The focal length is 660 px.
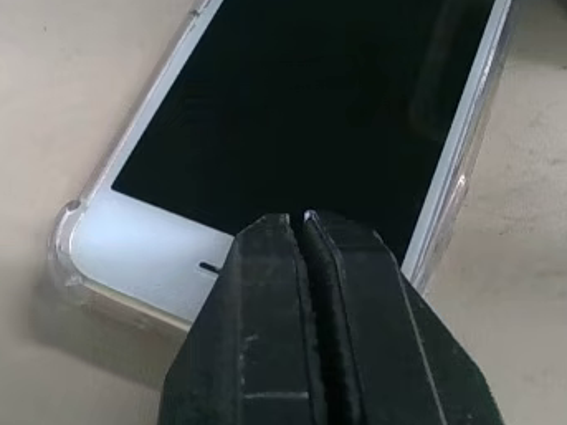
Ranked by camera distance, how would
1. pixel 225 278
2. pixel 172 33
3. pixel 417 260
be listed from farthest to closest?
pixel 172 33 > pixel 417 260 > pixel 225 278

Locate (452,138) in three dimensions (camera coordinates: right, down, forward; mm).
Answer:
(30, -14, 121)

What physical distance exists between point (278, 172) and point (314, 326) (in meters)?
0.05

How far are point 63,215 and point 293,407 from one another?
66 mm

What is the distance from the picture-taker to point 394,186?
0.12 m

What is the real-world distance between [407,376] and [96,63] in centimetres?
10.0

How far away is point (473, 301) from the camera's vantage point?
110 mm

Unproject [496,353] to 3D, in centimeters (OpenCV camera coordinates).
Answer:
(3.4, 2.2, 10.6)

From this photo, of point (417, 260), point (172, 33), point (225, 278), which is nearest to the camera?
point (225, 278)

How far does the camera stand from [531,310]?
0.11 metres

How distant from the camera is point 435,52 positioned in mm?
131

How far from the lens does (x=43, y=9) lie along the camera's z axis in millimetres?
143

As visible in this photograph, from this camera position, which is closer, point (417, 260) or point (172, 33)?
point (417, 260)

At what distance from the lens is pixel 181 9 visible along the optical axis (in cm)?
14.2

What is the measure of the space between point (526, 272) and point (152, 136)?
6.9cm

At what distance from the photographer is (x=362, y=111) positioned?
0.12 meters

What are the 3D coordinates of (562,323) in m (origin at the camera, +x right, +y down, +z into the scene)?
(0.045, 0.018, 0.109)

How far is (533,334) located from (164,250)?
0.06m

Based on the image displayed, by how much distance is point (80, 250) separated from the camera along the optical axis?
0.11 meters

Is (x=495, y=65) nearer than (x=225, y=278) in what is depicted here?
No

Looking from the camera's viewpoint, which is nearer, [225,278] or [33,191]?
[225,278]

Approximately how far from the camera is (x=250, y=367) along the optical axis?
6.2 cm

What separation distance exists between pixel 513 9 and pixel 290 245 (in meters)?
0.08
